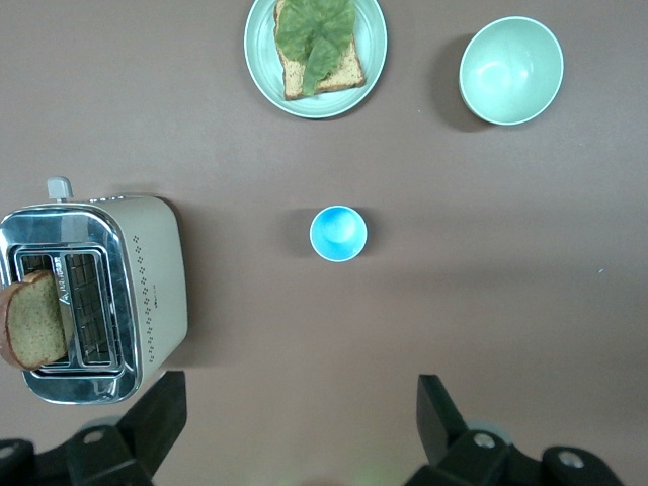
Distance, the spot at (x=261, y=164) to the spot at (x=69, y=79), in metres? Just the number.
0.313
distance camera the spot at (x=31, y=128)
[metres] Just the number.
0.597
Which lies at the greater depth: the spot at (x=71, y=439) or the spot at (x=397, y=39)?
spot at (x=397, y=39)
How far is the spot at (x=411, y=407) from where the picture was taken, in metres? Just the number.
0.670
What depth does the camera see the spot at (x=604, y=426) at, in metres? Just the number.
0.665
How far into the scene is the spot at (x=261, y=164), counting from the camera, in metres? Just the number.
0.599
